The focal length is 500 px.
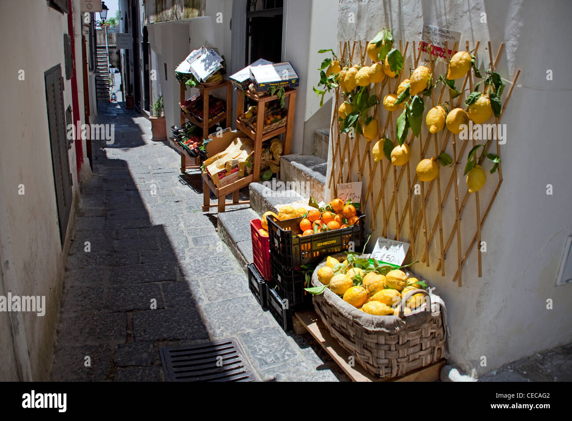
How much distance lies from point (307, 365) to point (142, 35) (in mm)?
15024

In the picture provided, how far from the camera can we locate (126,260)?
536 cm

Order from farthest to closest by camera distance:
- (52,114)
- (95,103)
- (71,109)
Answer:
(95,103), (71,109), (52,114)

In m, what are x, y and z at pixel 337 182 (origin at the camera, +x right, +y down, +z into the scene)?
(0.47, -0.25, 4.54)

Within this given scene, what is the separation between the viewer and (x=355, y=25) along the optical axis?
13.4 ft

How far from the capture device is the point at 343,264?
3629 millimetres

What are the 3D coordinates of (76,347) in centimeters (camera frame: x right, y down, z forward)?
(-159, 104, 376)

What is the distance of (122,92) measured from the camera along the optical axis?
23.0 metres

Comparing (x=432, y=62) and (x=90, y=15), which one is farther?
(x=90, y=15)

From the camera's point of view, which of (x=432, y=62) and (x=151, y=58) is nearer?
(x=432, y=62)

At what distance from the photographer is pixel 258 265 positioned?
4.52 meters

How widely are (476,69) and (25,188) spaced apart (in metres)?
2.86

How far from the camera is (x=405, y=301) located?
3.05 m

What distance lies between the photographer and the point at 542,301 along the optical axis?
3.29 meters

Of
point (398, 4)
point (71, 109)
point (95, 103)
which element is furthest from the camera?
point (95, 103)

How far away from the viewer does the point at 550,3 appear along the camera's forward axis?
8.66ft

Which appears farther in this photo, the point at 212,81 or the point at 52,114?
the point at 212,81

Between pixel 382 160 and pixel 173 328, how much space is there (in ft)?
7.14

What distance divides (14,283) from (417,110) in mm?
2545

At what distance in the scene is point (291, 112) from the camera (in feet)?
21.4

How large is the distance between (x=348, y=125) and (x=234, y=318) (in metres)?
1.90

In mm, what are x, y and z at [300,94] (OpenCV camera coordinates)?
(190, -1488, 6391)

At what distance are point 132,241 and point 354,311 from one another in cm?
357
